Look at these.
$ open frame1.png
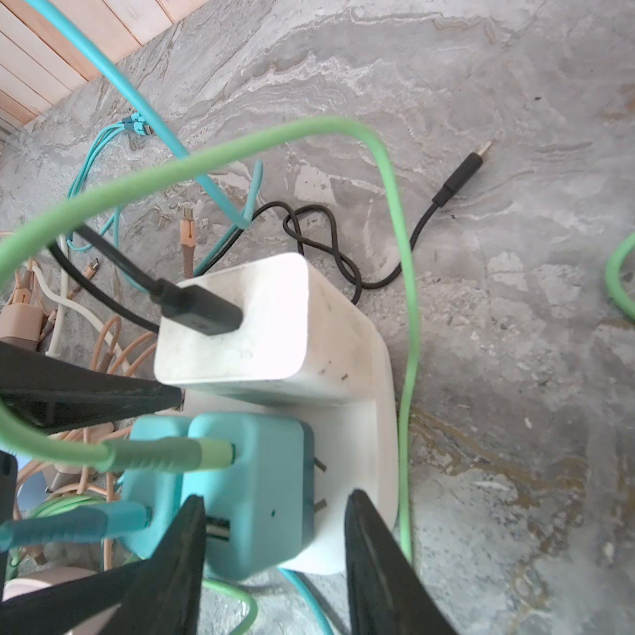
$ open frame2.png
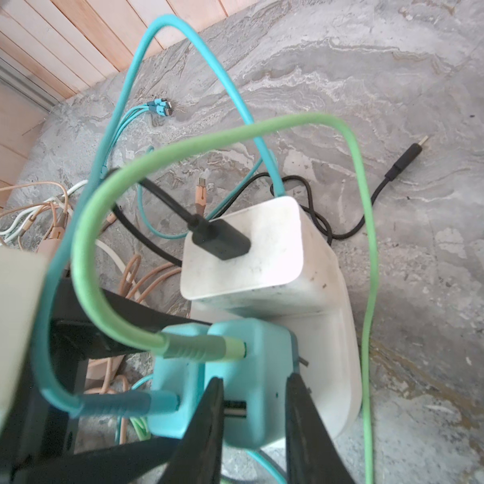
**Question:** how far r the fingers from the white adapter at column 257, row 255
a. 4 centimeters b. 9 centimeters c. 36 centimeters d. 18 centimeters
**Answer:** a.

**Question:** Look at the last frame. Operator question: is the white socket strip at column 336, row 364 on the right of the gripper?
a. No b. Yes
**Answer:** b.

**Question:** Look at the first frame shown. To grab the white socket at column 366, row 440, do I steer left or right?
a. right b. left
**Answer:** a.

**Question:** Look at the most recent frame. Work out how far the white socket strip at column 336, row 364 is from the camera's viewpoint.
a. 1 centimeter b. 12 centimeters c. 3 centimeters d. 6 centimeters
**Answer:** b.

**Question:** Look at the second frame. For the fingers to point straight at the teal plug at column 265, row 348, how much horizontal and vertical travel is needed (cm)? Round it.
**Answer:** Right: 1 centimeter and up: 1 centimeter.

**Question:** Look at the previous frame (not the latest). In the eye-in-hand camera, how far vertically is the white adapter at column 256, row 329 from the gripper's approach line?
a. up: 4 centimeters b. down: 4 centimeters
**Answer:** a.

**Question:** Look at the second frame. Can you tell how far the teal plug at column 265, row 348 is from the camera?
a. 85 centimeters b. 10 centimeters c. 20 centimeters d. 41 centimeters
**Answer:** b.

